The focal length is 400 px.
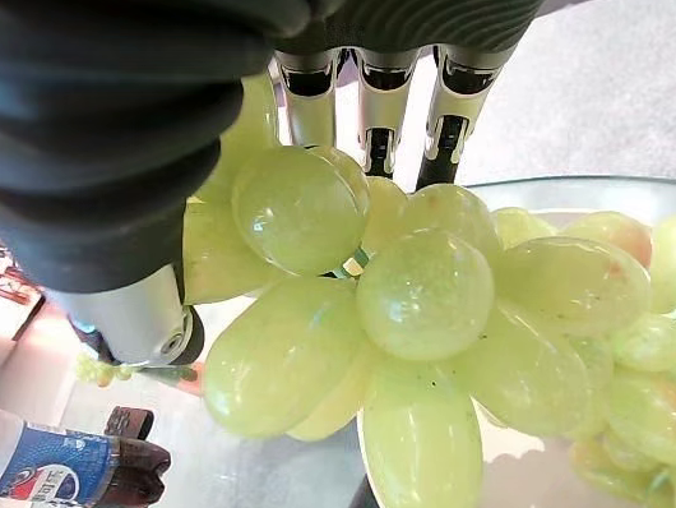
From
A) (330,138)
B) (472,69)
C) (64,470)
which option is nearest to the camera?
(472,69)

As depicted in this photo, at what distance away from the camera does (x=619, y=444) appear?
0.134 m

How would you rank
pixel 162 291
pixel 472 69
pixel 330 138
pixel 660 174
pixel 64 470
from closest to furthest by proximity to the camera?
pixel 162 291 → pixel 472 69 → pixel 330 138 → pixel 64 470 → pixel 660 174

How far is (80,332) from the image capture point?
75mm

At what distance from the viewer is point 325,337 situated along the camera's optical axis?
0.278ft

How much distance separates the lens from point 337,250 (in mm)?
89

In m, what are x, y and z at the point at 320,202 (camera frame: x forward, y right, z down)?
(0.086, -0.003, -0.011)

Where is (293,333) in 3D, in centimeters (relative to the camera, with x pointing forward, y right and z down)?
(8.4, -0.9, 1.7)

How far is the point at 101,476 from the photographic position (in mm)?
353

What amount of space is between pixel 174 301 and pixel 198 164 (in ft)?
0.112

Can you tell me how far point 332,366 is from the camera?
85 millimetres

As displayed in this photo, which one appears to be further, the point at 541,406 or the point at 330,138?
the point at 330,138

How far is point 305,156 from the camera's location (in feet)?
0.299

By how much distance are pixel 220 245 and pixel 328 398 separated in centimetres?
4.3

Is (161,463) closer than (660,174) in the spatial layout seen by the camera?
Yes

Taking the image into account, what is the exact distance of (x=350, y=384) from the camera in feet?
0.297

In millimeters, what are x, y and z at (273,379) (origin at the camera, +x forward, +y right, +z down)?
(80, -13, 25)

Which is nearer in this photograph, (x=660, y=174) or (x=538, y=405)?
(x=538, y=405)

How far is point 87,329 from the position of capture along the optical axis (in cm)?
7.3

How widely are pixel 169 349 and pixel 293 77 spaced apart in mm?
81

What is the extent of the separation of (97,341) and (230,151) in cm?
4.8

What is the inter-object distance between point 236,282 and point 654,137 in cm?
75.4

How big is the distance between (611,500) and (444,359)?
0.121m
